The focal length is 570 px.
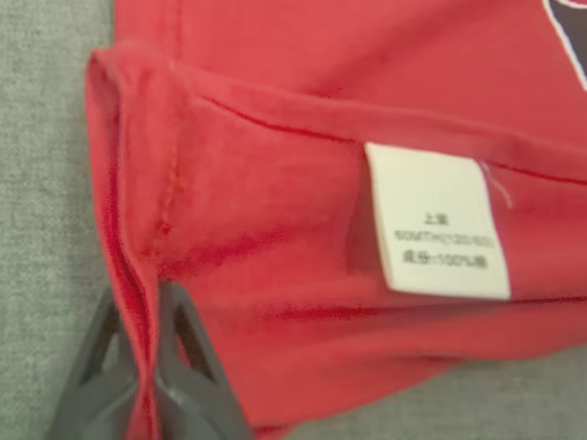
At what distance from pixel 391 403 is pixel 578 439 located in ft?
0.137

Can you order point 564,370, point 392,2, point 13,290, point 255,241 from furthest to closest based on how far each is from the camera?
point 392,2 > point 564,370 > point 255,241 > point 13,290

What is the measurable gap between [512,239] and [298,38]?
7.2 cm

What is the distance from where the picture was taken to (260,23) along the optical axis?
0.156 meters

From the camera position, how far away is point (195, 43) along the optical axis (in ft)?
0.473

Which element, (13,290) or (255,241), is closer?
(13,290)

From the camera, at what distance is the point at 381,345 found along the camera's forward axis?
12.2 cm

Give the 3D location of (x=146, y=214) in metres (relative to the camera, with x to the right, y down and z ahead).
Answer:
(-0.028, -0.002, 0.106)

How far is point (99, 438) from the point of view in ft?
0.214

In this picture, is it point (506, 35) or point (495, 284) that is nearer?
point (495, 284)

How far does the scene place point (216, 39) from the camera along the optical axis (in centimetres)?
14.8

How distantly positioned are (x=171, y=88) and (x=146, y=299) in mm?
50

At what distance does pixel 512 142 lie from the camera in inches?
6.21

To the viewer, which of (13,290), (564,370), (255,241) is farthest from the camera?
(564,370)

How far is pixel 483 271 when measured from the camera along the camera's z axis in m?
0.127

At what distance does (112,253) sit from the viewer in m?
0.098

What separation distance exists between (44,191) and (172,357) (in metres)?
0.047

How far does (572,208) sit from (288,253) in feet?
0.262

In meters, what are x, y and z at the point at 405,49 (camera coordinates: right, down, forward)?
(0.029, -0.047, 0.174)

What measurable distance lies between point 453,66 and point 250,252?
95mm

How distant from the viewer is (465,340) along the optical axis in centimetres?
13.4

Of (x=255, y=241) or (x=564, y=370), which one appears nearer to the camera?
(x=255, y=241)

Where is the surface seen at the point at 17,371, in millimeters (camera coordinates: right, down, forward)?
(-47, 26, 87)
